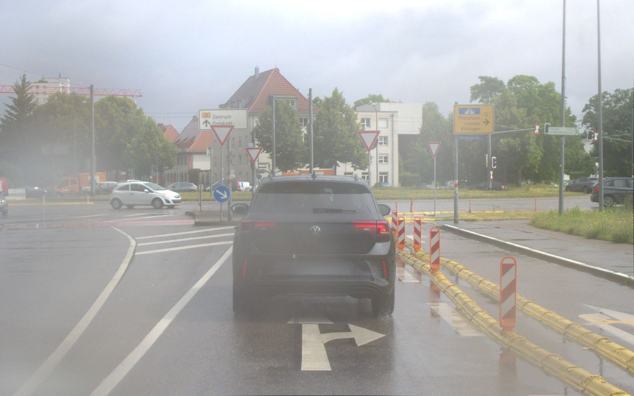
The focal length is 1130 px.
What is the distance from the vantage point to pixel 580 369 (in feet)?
28.0

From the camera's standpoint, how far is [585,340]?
10.4 metres

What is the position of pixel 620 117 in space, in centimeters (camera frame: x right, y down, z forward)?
(510, -127, 1888)

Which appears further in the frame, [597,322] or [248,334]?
[597,322]

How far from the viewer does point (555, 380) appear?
354 inches

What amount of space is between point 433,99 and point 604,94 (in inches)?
924

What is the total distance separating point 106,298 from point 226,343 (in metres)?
3.70

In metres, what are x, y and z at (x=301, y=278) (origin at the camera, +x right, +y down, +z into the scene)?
(-0.13, 0.85, 11.52)

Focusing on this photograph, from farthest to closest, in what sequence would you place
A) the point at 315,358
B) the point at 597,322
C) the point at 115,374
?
the point at 597,322 > the point at 315,358 > the point at 115,374

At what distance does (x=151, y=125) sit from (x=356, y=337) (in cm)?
3113

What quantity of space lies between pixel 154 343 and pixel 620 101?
11.2 metres

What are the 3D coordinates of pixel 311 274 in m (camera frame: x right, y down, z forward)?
(-0.04, 0.82, 11.60)

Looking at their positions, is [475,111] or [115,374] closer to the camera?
[115,374]

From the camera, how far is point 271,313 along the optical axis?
38.1 feet

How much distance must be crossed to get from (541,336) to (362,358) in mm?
1835

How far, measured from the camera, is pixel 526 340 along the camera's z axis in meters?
10.3

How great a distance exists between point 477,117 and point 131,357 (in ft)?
111

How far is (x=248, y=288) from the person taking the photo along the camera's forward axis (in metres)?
11.5

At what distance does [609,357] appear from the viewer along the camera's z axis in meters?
9.78

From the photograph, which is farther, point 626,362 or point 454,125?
point 454,125

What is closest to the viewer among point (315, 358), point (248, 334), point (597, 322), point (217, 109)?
point (315, 358)

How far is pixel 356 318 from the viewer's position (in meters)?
11.8

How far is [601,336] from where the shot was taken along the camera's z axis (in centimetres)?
1025
